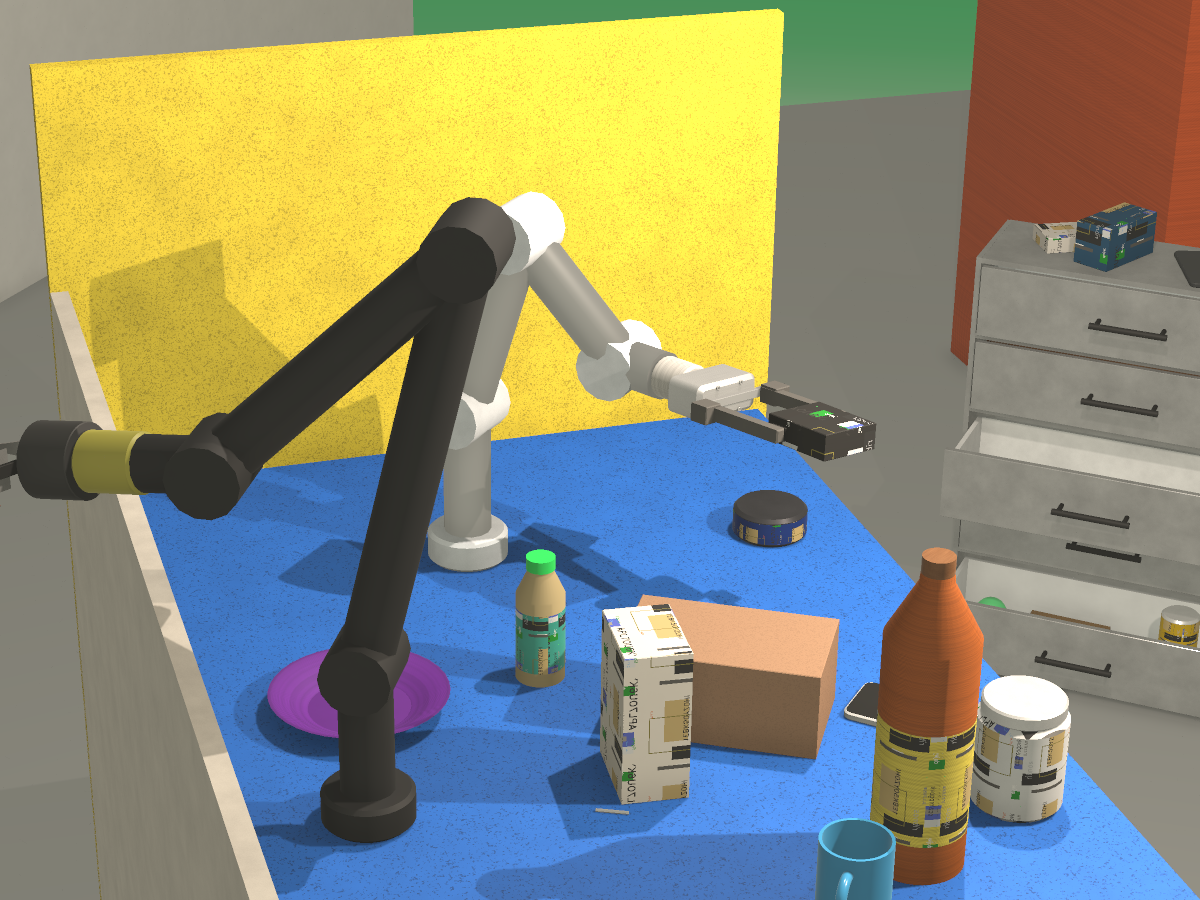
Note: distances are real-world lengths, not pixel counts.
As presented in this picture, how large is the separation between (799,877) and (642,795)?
0.604 feet

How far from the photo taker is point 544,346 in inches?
122.20

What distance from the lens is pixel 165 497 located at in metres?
2.982

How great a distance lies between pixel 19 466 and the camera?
222.3cm

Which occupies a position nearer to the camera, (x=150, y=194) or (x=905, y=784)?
(x=905, y=784)

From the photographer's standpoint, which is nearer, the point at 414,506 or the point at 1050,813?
the point at 414,506

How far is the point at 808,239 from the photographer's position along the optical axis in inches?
250.32

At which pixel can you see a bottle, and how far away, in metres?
(540, 623), 2.567 metres

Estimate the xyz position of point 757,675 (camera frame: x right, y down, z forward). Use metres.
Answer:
(0.152, 0.217, 2.456)

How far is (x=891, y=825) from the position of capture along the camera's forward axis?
227.7 centimetres

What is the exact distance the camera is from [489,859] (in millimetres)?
2319

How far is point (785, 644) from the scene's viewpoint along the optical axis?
249.8cm

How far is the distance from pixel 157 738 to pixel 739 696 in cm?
55.9

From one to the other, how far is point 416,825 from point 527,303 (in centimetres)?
88.3

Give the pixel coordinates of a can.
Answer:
(770, 518)

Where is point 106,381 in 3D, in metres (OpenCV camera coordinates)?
(-0.571, -0.079, 2.949)

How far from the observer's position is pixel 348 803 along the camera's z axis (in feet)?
7.666

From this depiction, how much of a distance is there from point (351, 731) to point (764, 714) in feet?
1.370

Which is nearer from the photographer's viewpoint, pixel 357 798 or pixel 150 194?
pixel 357 798
